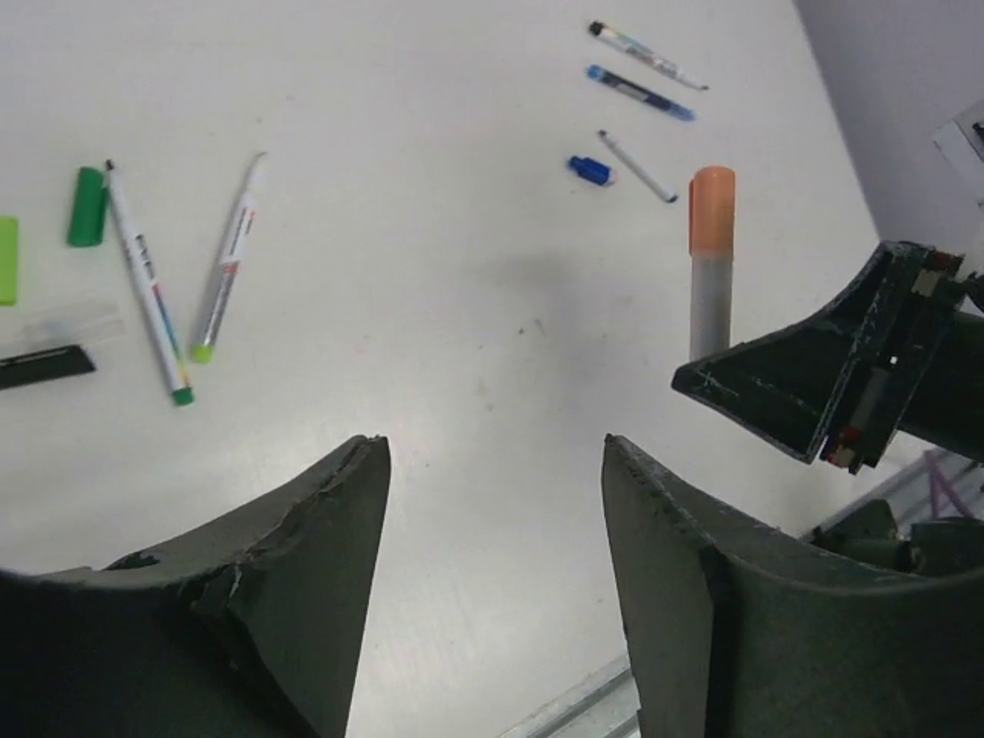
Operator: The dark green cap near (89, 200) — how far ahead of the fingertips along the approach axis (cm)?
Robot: 17.6 cm
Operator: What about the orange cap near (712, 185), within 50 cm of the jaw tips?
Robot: Yes
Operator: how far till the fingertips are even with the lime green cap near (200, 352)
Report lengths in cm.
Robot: 12.8 cm
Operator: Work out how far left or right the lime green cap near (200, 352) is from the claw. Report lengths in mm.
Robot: Left by 156 mm
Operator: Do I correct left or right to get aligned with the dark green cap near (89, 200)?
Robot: Left
